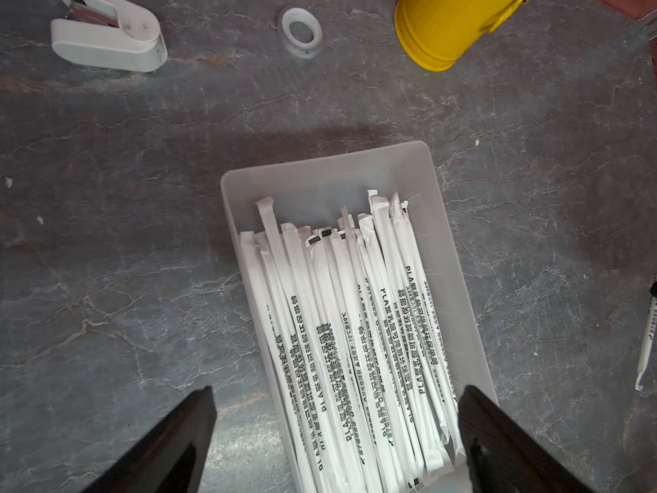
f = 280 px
> Figure out whether the spot at pixel (38,311) or the spot at pixel (408,28) is nearer the camera.
The spot at pixel (38,311)
> Can you tell how far the spot at pixel (619,73) is from the camera? (Unit: cm)
46.6 centimeters
> Is the spot at pixel (134,366) further back in the scene than the spot at pixel (265,135)?
No
> Camera-to-spot at pixel (357,438) range? (Unit: cm)
23.6 centimeters
> depth from camera for the spot at pixel (304,130)
(Unit: cm)
26.5 centimeters
